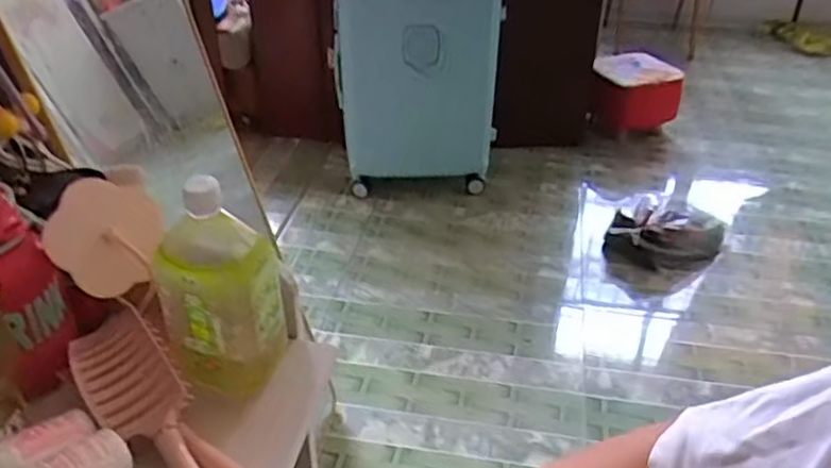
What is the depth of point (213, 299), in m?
0.594
